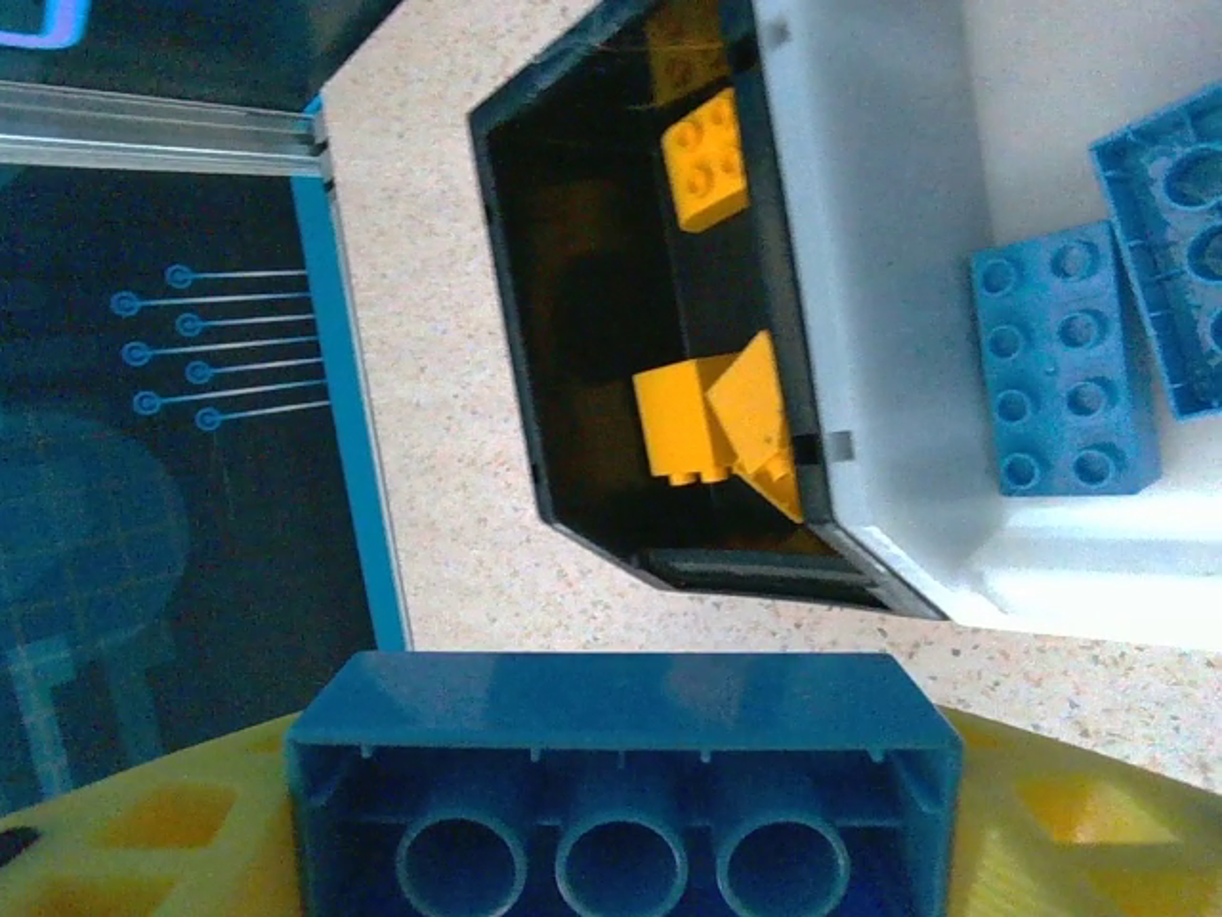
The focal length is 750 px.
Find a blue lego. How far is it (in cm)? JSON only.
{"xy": [468, 784], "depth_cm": 7.2}
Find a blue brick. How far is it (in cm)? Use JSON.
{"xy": [1072, 405], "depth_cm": 17.8}
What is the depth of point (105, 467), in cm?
54.2
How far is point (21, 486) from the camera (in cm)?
51.1
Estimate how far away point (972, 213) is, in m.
0.20
